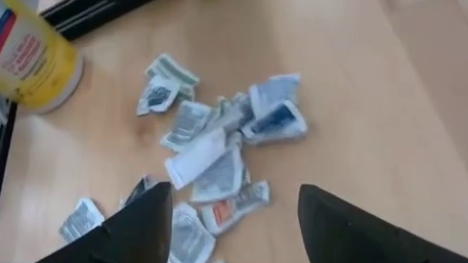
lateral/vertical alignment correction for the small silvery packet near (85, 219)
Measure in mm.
left by 129mm; down by 124mm

